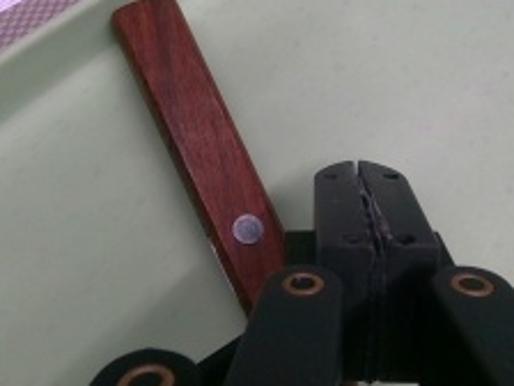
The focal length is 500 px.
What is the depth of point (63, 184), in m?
0.110
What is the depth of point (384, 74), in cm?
13.5
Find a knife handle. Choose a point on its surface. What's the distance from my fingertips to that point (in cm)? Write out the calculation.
Where the fingertips would meet: pixel (354, 205), depth ~ 11.4 cm
Knife handle: pixel (209, 152), depth ~ 11.2 cm
Ahead = object depth - fingertip depth = 11.2 - 11.4 = -0.2 cm
Right of the fingertips ~ -3.3 cm
Down from the fingertips ~ -1.2 cm
Total distance = sqrt(ahead**2 + right**2 + down**2) = sqrt((-0.2)**2 + (-3.3)**2 + (-1.2)**2) = 3.5 cm
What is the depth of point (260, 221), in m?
0.096
